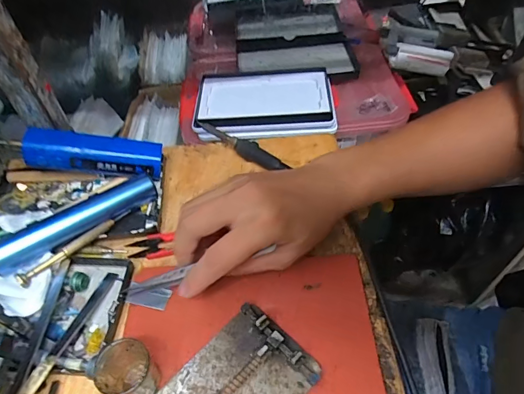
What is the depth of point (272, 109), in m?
0.509
